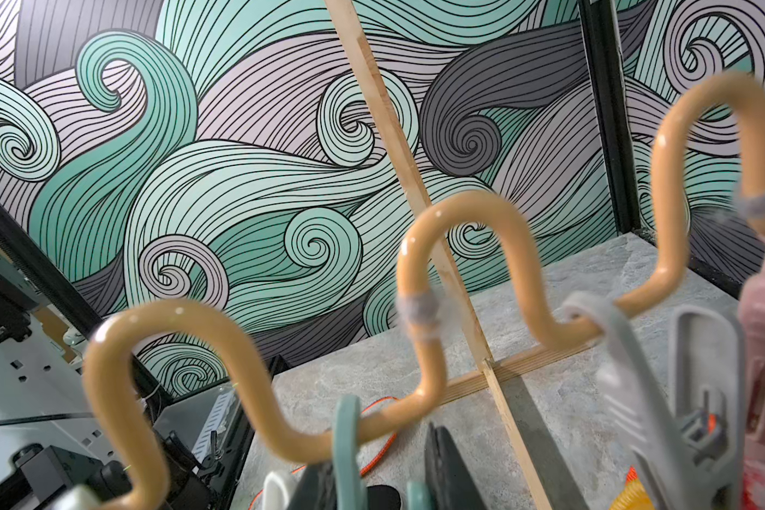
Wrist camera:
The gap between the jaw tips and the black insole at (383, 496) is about 0.41 meters.
